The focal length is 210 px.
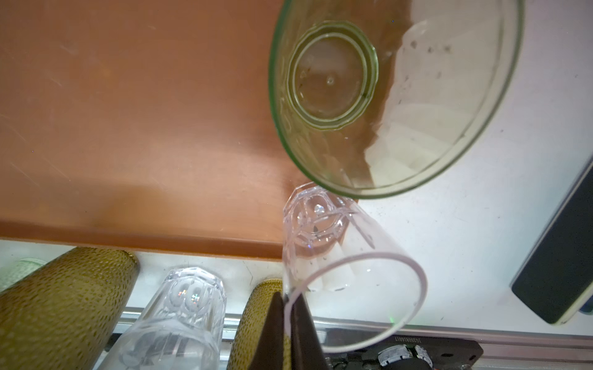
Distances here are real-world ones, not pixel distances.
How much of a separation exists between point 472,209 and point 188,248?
0.244m

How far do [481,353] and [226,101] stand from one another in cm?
38.3

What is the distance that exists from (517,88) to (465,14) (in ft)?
0.408

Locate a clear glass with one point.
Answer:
(320,244)

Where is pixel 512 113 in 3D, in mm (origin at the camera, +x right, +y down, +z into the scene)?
(161, -46, 146)

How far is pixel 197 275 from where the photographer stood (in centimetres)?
19.5

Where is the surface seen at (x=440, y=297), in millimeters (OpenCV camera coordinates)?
(168, 114, 223)

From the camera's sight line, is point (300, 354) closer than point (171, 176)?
Yes

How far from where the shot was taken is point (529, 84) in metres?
0.139

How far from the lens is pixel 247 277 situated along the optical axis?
8.01 inches

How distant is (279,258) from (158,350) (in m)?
0.098

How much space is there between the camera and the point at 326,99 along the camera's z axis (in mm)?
133

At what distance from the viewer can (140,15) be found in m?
0.115

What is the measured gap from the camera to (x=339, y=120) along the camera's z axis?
13.8 centimetres

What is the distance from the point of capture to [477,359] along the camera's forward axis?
0.834 feet

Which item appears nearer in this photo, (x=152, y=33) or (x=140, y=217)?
(x=152, y=33)

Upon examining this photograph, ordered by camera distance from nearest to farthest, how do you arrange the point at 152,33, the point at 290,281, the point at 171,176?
the point at 290,281 → the point at 152,33 → the point at 171,176

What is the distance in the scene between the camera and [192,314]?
0.544 feet
